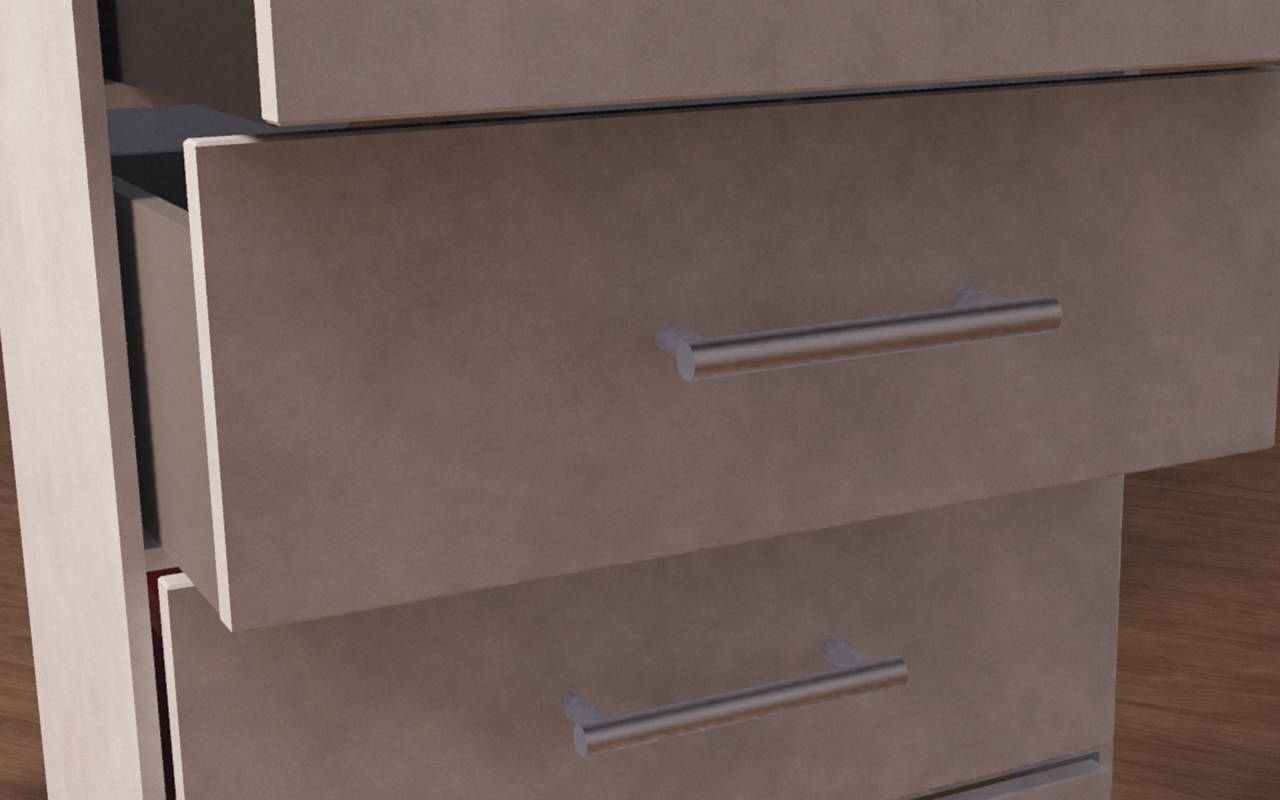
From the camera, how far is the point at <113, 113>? 78cm.
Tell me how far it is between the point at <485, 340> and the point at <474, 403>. 2cm.
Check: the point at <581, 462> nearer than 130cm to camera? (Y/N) Y.
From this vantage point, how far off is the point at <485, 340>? 54cm.
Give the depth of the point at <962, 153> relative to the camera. 60cm.
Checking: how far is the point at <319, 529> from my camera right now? 53cm.
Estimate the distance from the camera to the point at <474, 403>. 54cm.
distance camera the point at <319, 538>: 53cm.
